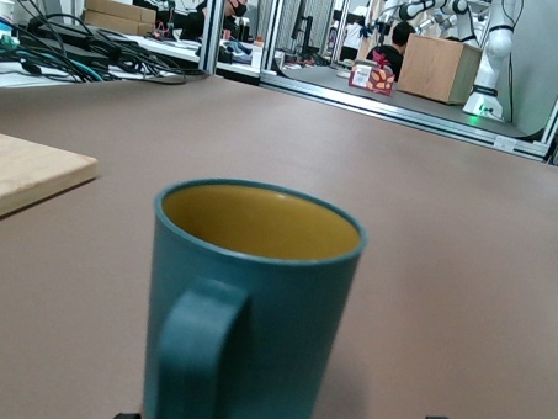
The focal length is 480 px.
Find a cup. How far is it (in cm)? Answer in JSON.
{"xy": [255, 260], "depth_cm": 15.0}
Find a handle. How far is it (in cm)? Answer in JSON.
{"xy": [197, 328], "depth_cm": 13.8}
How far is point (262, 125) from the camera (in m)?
0.866
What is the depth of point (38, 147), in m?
0.432
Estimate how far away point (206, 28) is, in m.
1.316
